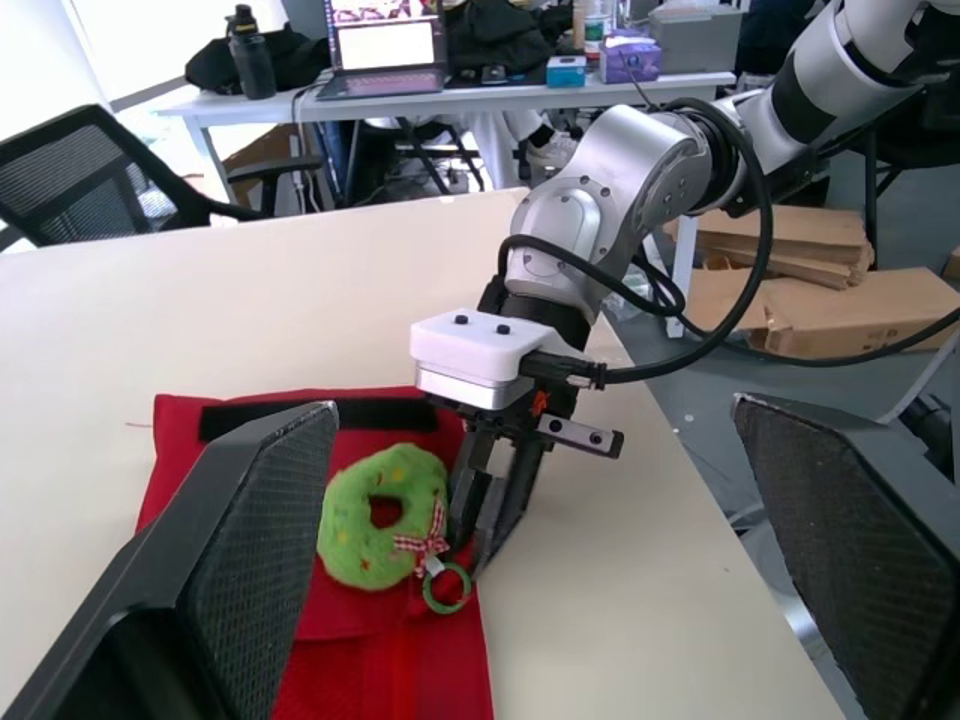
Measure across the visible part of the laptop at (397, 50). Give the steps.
Real span ≈ 27.3 cm
Endpoints: (330, 50), (444, 50)
Span in pixels = 444 − 330 = 114 px
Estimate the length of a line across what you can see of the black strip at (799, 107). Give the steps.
Real span ≈ 4.2 cm
Endpoints: (778, 74), (817, 135)
Span in pixels = √((817 − 778)² + (135 − 74)²) = 72 px
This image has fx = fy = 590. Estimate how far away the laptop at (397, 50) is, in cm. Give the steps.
Depth = focal length × real span / span in pixels = 590 × 27.3 / 114 = 141.3 cm
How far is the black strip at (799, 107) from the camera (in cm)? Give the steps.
Depth = focal length × real span / span in pixels = 590 × 4.2 / 72 = 34.4 cm
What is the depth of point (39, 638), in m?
0.276
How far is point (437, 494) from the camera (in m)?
0.278
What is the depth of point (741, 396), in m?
0.105
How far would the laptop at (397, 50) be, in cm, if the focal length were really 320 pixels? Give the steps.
Depth = focal length × real span / span in pixels = 320 × 27.3 / 114 = 76.6 cm
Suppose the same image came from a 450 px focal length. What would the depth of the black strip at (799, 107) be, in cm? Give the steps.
Depth = focal length × real span / span in pixels = 450 × 4.2 / 72 = 26.2 cm
